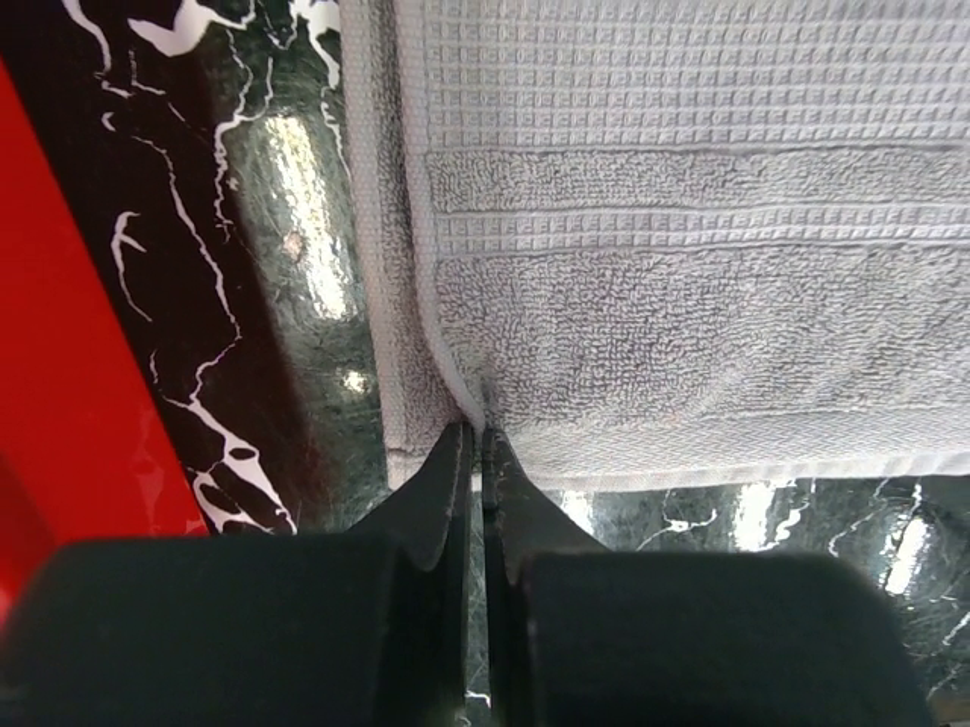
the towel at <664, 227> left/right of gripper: Right
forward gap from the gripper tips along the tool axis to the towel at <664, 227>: 30mm
